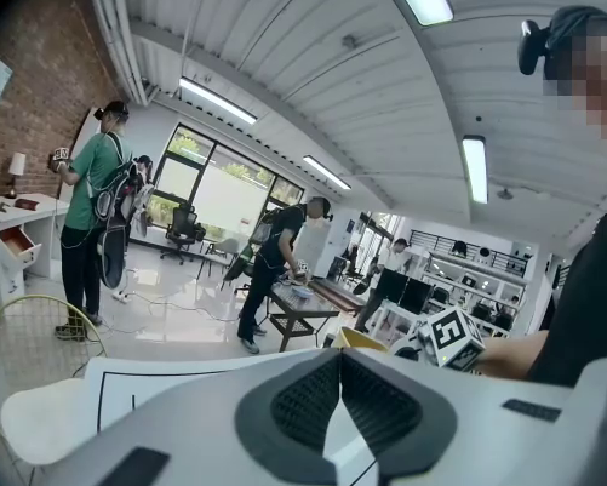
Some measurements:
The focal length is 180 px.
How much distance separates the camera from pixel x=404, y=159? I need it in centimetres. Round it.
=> Approx. 235 cm.
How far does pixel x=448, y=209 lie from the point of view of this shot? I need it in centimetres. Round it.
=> Approx. 295 cm.
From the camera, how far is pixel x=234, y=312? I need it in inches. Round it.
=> Approx. 90 in.
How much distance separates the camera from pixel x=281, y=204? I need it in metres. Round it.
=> Approx. 4.76 m.
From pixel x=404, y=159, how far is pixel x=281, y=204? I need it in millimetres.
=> Approx. 3154 mm.
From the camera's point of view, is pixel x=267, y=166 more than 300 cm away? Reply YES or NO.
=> YES.
